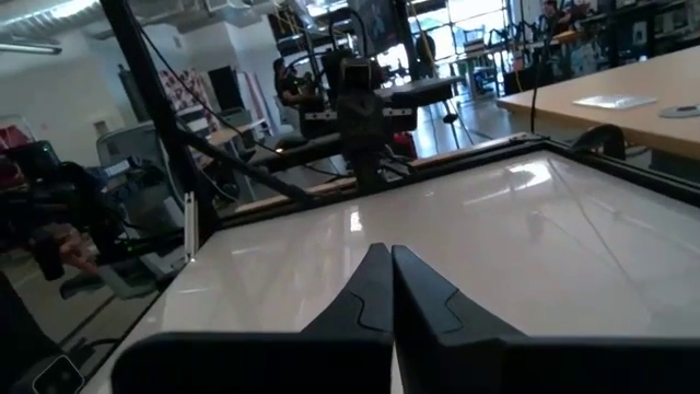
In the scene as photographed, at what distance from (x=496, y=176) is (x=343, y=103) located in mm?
319

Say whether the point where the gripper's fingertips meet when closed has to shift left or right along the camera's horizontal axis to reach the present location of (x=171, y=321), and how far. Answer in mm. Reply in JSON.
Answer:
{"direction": "left", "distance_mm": 254}

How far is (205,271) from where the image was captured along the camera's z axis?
600 millimetres

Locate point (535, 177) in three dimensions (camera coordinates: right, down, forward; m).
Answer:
(0.315, -0.036, 0.603)

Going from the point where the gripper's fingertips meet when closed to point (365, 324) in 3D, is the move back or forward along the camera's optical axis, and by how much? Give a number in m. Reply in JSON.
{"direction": "back", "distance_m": 0.049}

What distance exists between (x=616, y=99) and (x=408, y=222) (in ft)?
2.039

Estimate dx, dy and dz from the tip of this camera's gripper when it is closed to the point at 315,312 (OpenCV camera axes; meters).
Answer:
(-0.052, 0.114, 0.304)

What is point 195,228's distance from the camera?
71.5 centimetres

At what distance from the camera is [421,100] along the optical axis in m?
1.169

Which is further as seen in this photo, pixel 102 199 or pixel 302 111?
pixel 102 199

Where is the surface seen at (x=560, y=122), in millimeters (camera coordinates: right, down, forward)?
(486, -179, 817)

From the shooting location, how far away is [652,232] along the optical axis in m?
0.386

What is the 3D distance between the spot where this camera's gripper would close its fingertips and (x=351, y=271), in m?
0.376

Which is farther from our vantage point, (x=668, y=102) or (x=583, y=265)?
(x=668, y=102)

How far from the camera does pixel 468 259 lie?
1.406 feet

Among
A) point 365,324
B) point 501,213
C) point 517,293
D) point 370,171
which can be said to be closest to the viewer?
point 365,324

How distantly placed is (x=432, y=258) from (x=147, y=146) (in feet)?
4.971

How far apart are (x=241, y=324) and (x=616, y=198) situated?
514mm

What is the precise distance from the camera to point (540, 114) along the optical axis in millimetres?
911

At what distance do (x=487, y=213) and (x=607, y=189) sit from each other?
0.167 meters

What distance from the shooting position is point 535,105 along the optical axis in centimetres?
96.5

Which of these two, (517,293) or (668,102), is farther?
(668,102)

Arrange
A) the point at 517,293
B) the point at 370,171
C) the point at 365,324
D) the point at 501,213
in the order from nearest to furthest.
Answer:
the point at 365,324 < the point at 517,293 < the point at 501,213 < the point at 370,171

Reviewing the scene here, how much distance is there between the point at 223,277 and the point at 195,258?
0.145m

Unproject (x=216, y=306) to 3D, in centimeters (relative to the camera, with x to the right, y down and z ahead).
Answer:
(-18.5, 14.8, 48.4)

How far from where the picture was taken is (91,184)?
28.78 inches

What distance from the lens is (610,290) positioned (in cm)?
32.2
